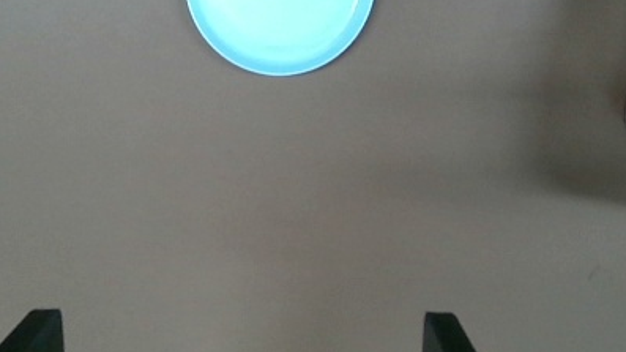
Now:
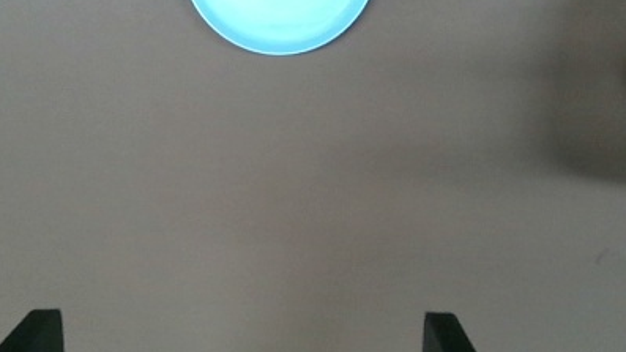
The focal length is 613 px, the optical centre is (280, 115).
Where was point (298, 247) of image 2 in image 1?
[297, 263]
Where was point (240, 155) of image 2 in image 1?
[240, 173]
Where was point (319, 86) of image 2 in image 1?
[317, 105]
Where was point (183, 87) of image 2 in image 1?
[186, 106]
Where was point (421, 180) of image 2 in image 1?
[417, 198]
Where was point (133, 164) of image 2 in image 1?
[135, 182]
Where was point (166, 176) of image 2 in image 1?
[168, 193]
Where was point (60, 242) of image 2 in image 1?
[63, 258]
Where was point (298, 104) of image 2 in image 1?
[297, 124]
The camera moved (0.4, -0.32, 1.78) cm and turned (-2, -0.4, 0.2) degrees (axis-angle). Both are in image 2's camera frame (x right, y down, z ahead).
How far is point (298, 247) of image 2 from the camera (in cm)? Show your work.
Match in image 1: (297, 263)
Lens distortion: small
With the camera's turn undone = (297, 263) rotated by (2, 0.4, -0.2) degrees = (302, 240)
Shift in y = 240 - 247 = -7 px, too small to triangulate
Depth ≈ 64.9 cm
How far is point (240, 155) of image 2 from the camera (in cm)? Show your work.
Match in image 1: (240, 173)
Lens distortion: small
With the camera's turn undone = (240, 173) rotated by (2, 0.4, -0.2) degrees = (245, 152)
Shift in x = 245 - 240 = 5 px, too small to triangulate
Depth ≈ 63.0 cm
